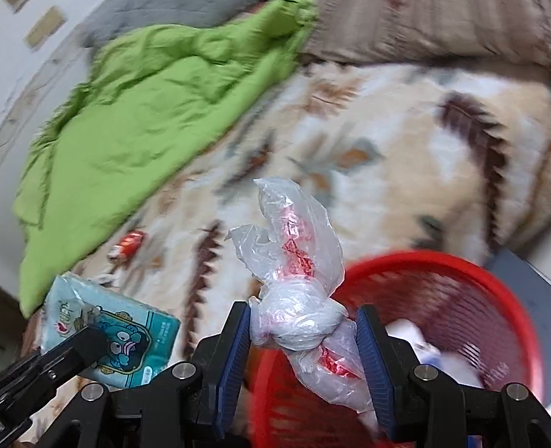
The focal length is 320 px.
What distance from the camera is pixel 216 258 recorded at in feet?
1.29

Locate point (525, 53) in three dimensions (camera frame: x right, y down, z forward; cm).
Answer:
(27.7, -19.7, 23.3)

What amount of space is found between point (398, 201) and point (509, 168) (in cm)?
13.3

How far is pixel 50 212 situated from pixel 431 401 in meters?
1.03

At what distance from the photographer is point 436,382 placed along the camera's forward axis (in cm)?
6.7

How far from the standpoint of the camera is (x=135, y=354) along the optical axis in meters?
0.16

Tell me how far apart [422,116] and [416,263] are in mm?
195

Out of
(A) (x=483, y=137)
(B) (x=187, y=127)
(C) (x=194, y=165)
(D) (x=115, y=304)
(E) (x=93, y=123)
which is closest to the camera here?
(D) (x=115, y=304)

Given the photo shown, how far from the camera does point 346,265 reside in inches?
11.02

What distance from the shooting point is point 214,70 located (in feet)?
2.47

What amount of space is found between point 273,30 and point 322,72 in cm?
19.1

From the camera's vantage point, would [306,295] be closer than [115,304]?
Yes

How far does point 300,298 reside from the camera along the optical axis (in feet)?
0.38

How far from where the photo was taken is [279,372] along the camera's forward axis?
242mm

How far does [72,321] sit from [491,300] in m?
0.26

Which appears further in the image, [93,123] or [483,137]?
[93,123]

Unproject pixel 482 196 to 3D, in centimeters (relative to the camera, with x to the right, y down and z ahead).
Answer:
(20.3, -2.8, 26.3)

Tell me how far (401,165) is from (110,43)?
972mm

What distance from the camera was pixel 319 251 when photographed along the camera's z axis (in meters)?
0.13

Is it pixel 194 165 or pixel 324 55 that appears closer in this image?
pixel 324 55

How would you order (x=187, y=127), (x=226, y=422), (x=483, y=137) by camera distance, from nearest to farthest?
(x=226, y=422) → (x=483, y=137) → (x=187, y=127)

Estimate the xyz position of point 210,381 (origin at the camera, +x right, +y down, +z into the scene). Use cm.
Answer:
(-1.9, 4.3, 7.8)

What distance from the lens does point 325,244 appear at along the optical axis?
133 mm
